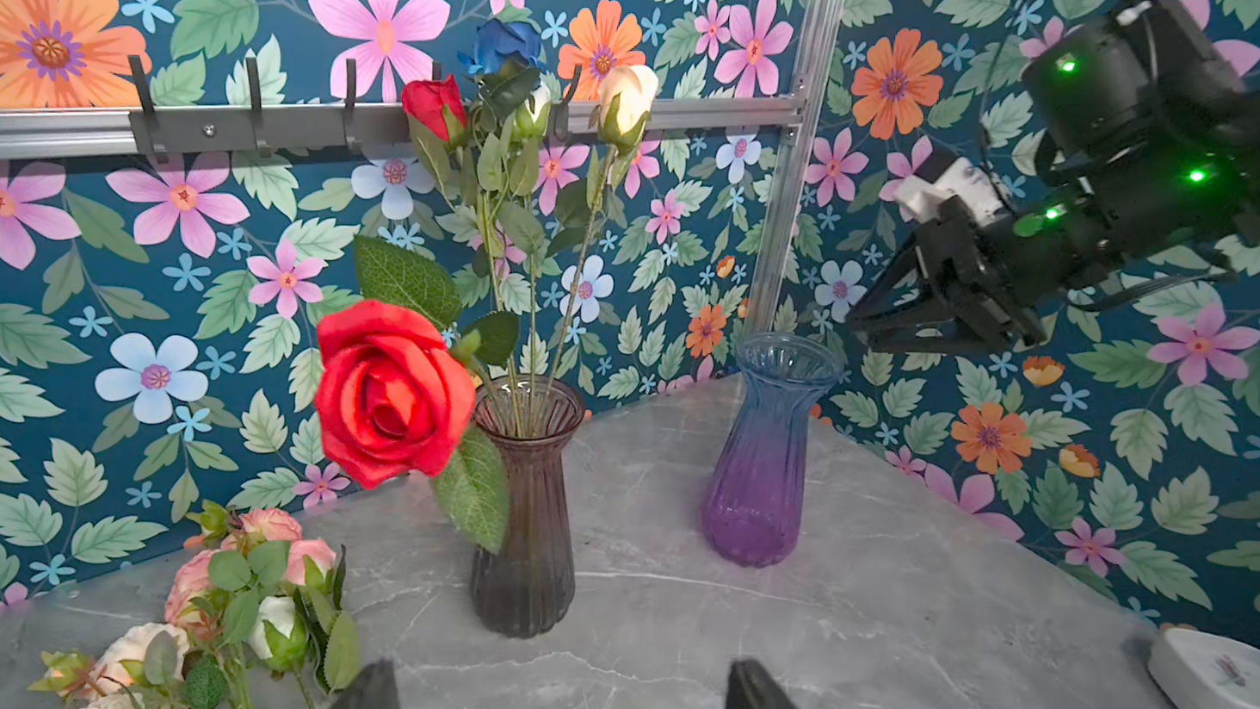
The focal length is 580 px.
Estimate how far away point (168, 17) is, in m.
0.45
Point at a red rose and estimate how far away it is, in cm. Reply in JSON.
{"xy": [429, 98], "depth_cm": 48.9}
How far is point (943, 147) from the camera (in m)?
0.72
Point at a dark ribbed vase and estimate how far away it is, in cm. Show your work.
Pixel: (527, 576)
Edge pixels: (524, 637), (529, 417)
Size in the image = √((529 - 524)² + (637 - 417)²) = 220 px
True size ≈ 19.9 cm
Depth = focal length × true size / size in the image = 580 × 19.9 / 220 = 52.5 cm
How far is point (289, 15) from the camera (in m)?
0.49
